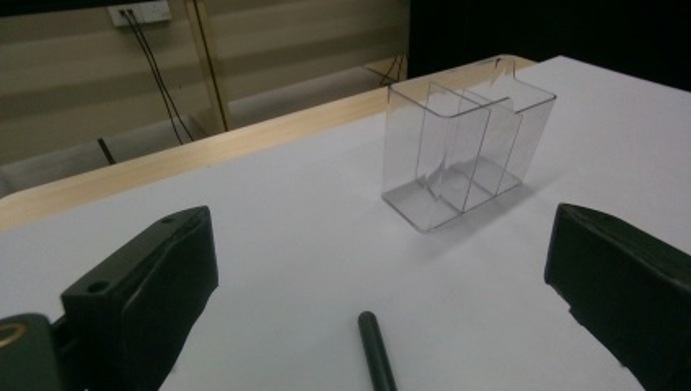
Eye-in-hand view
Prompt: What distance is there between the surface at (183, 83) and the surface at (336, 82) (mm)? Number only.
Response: 896

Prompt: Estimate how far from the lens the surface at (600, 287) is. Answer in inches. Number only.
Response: 3.0

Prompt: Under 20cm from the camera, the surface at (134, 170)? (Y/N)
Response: N

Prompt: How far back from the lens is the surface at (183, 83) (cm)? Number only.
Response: 132.4

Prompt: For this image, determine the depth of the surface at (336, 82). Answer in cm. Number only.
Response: 199.0

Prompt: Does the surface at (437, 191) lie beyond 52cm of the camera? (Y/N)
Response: N

